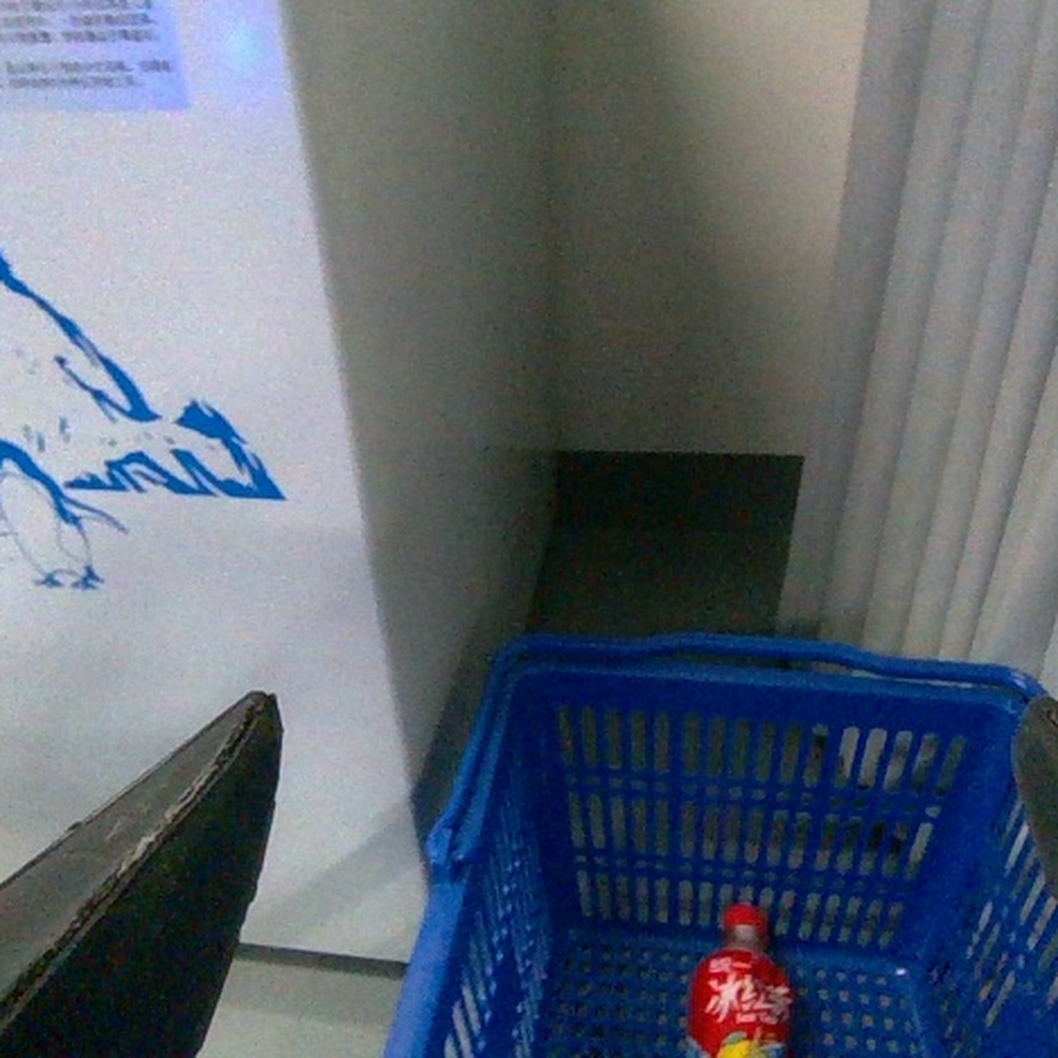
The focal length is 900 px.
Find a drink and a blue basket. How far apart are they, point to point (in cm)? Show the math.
Drink: pixel (745, 1002), depth ≈ 56.7 cm
Blue basket: pixel (589, 765), depth ≈ 58.1 cm
Offset in the image plane ≈ 17.8 cm
Depth offset = 58.1 − 56.7 = 1.4 cm
Distance = √(offset in the image plane² + depth offset²) = √(17.8² + 1.4²) = 17.9 cm
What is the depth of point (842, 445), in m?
0.722
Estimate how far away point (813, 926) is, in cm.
63.2
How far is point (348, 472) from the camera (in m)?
0.395
